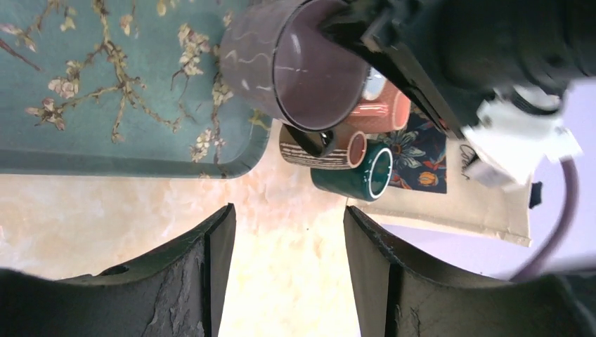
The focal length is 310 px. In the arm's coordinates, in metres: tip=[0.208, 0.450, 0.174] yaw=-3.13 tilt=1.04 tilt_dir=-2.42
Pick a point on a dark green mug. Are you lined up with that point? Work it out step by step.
Dark green mug: at (358, 182)
Going straight down, the gripper lands at: (145, 165)
Offset right in the picture ≈ 0.231 m
Offset up in the picture ≈ -0.058 m
Picture right, in the arm's axes = (cos(yaw), sin(yaw)) = (cos(-3.13), sin(-3.13)) = (-1.000, -0.012)
Picture up, in the arm's axes = (-sin(yaw), cos(yaw)) = (0.012, -1.000)
Move = offset right * picture right + offset up * picture up = 0.231 * (-1.000, -0.012) + (-0.058) * (0.012, -1.000) = (-0.232, 0.055) m
Target = tip + move = (0.208, 0.450) + (-0.232, 0.055) = (-0.024, 0.505) m
Length of the move = sqrt((-0.232)^2 + 0.055^2) = 0.238 m
Lined up (within 0.02 m)? 0.238 >= 0.02, so no
